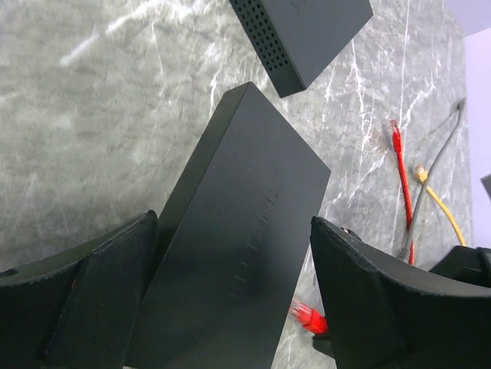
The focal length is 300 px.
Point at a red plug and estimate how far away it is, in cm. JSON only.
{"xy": [308, 317], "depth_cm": 21.6}
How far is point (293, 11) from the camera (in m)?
0.21
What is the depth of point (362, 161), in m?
0.32
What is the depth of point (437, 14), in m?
0.54
